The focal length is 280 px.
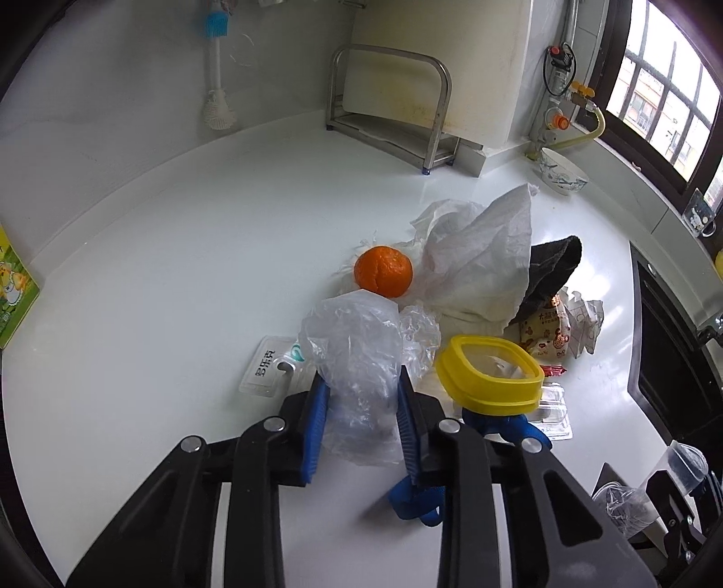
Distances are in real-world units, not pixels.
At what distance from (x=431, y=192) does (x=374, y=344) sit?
11.10 inches

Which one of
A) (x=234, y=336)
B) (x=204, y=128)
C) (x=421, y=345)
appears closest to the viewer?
(x=421, y=345)

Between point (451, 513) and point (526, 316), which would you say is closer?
point (451, 513)

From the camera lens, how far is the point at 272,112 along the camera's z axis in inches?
13.20

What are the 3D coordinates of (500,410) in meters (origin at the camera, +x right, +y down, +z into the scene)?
(0.076, 0.059, 0.130)

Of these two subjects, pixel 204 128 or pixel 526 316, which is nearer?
pixel 526 316

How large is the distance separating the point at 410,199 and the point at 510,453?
29.3 centimetres

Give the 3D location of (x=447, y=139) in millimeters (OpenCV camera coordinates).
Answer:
(129, -247, 351)

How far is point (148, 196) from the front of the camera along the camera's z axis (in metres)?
0.271

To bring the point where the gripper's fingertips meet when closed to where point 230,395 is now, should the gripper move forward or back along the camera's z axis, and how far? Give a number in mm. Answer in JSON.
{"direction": "forward", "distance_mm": 30}

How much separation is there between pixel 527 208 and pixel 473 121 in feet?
0.698

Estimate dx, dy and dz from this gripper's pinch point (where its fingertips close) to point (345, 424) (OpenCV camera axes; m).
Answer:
(-0.006, 0.013, -0.028)

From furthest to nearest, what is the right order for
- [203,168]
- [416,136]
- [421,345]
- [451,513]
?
[416,136], [203,168], [421,345], [451,513]

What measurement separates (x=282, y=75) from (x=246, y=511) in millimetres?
466

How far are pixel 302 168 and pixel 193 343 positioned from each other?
0.848ft

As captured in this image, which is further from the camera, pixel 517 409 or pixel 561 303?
pixel 561 303

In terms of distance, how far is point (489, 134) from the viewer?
0.261m

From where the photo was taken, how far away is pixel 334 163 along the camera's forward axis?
0.341 metres

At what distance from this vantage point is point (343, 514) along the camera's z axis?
0.126 meters

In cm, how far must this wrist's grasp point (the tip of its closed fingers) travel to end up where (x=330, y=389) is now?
3.1

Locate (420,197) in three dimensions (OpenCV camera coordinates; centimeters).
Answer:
(7.1, -12.7, 31.1)

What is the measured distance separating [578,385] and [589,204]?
49.2cm

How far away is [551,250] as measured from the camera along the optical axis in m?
0.150

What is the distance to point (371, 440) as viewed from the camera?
10.3 centimetres

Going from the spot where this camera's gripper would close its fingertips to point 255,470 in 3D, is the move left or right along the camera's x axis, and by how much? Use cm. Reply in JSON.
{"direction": "left", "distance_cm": 2.6}

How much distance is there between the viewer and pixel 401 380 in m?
0.102

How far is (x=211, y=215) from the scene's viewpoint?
25.8 cm
